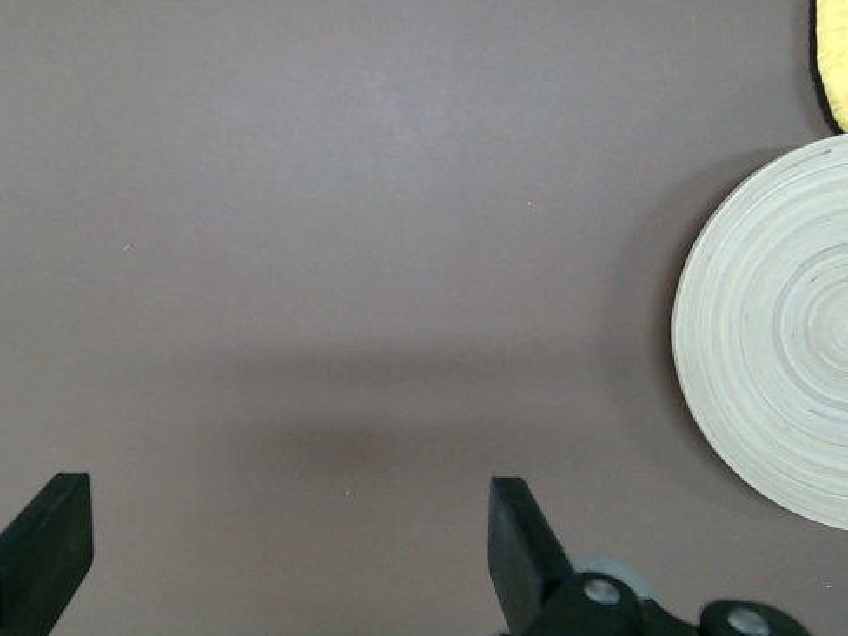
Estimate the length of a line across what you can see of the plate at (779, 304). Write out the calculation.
True size ≈ 26.5 cm
Edges: (779, 158), (779, 503)
Size in pixels = 503 − 158 = 345 px
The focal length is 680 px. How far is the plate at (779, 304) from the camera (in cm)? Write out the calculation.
Depth = focal length × true size ÷ size in pixels = 680 × 26.5 ÷ 345 = 52.2 cm
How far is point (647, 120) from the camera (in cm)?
53.3
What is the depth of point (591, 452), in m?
0.546
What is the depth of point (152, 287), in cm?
57.4
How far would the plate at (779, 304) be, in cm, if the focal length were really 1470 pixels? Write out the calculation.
Depth = focal length × true size ÷ size in pixels = 1470 × 26.5 ÷ 345 = 112.9 cm
